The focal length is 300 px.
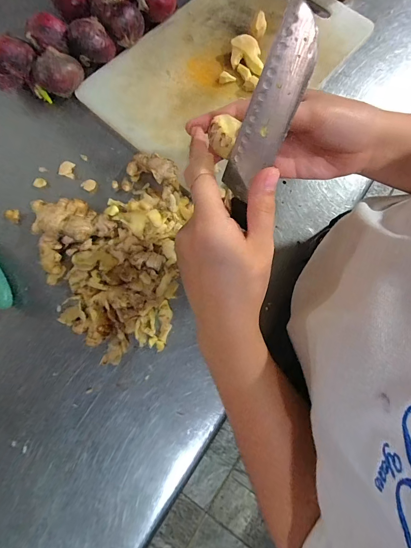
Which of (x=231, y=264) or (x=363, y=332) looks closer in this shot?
(x=363, y=332)

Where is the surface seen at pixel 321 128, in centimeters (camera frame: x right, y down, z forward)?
(8.2, -10.5, 19.1)

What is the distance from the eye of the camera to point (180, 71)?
1.323ft

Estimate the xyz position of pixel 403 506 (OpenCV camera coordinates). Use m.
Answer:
(0.084, 0.095, 0.133)

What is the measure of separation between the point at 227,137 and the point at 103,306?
0.229 m

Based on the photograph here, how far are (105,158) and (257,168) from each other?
0.269 meters

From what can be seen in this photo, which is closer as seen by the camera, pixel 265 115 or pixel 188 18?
pixel 265 115

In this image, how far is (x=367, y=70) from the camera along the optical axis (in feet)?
1.289

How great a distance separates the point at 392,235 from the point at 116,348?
0.294m

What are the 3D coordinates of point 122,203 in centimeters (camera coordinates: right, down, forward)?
(-10.1, -9.2, 37.6)

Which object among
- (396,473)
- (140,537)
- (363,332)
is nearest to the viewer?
(396,473)

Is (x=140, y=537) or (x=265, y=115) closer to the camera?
(x=265, y=115)

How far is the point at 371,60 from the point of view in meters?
0.394

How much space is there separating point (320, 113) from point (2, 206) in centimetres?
38.8

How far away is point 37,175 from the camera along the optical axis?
1.298ft

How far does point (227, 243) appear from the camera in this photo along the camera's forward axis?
19.2 cm

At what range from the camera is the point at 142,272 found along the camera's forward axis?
1.139ft

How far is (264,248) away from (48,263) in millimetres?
264

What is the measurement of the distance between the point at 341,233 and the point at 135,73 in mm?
374

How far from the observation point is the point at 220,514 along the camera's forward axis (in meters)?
1.200

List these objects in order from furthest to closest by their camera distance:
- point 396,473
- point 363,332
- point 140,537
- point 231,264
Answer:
point 140,537, point 231,264, point 363,332, point 396,473

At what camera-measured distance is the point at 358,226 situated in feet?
0.712

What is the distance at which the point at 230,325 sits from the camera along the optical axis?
213 mm
